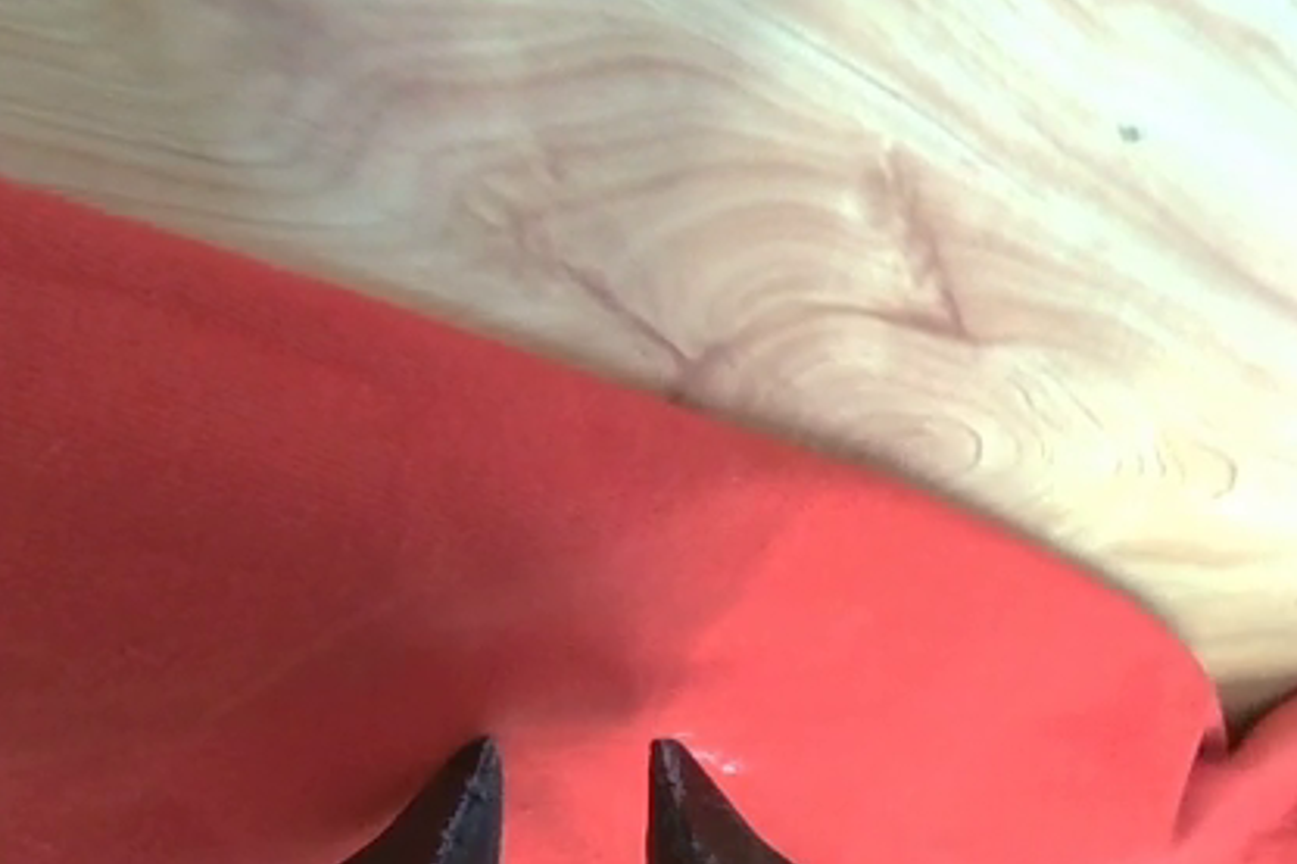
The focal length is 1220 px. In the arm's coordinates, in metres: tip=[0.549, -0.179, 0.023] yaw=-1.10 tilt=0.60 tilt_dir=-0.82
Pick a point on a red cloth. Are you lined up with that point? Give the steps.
Red cloth: pixel (45, 566)
Where the gripper would land if it went straight down: (550, 746)
Error right in the image ≈ -0.048 m
Error up in the image ≈ 0.049 m
Image right, in the arm's axes = (cos(yaw), sin(yaw)) = (cos(-1.10), sin(-1.10)) = (0.454, -0.891)
Image up, in the arm's axes = (-sin(yaw), cos(yaw)) = (0.891, 0.454)
Move = error right × image right + error up × image up = -0.048 × (0.454, -0.891) + 0.049 × (0.891, 0.454) = (0.022, 0.065) m
New position = tip + move = (0.549, -0.179) + (0.022, 0.065) = (0.571, -0.114) m
Length of the move = √(0.022² + 0.065²) = 0.069 m
Lined up (within 0.02 m)? 0.069 ≥ 0.02, so no
